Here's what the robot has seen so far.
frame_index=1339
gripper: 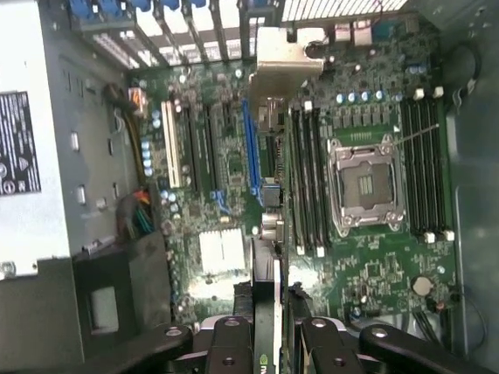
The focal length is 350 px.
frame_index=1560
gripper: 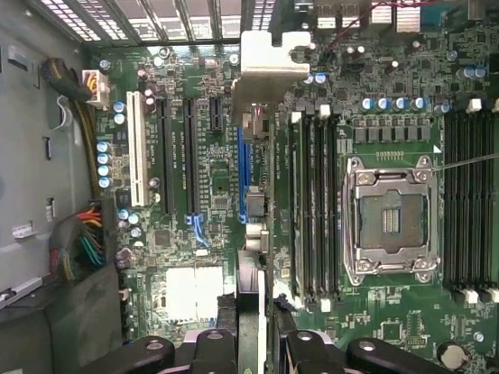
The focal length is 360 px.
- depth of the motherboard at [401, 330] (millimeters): 290
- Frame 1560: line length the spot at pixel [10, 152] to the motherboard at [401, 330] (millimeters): 304
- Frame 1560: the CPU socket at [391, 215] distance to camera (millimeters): 285
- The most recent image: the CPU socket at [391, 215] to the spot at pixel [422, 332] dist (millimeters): 101
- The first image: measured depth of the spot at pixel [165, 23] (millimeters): 258
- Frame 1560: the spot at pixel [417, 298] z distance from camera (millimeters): 290
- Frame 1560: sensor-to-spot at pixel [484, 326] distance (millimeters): 294
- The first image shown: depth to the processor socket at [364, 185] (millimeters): 359
